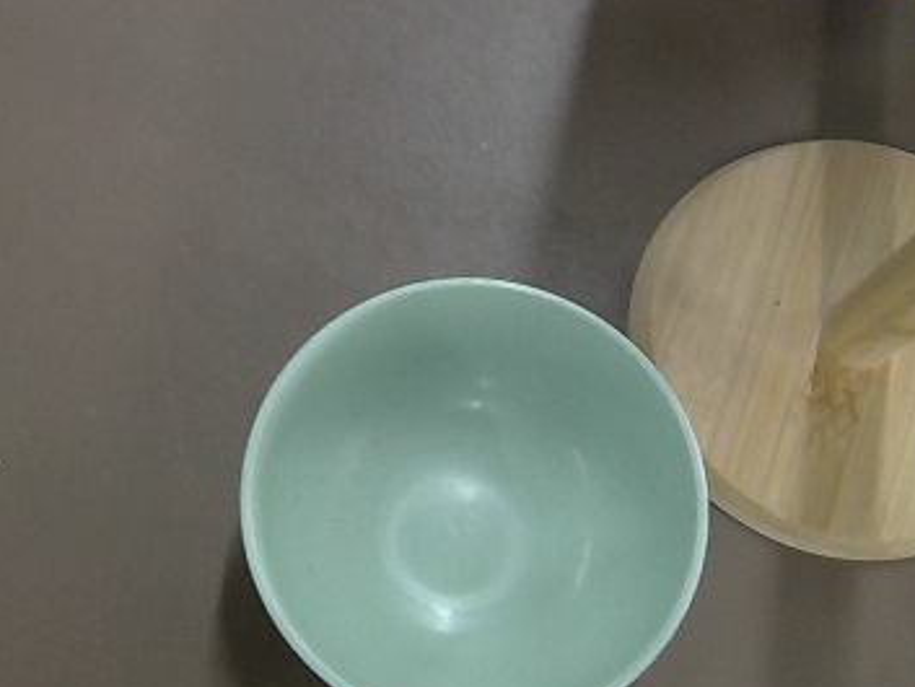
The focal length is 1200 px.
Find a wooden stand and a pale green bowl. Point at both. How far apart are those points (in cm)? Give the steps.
Wooden stand: at (846, 312), depth ≈ 38.6 cm
Pale green bowl: at (473, 493), depth ≈ 38.9 cm
Difference across the image ≈ 13.4 cm
Depth difference = 38.9 − 38.6 = 0.3 cm
Total distance = √(difference across the image² + depth difference²) = √(13.4² + 0.3²) = 13.4 cm
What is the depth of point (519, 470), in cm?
38.9
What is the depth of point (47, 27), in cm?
44.8
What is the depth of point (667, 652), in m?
0.388
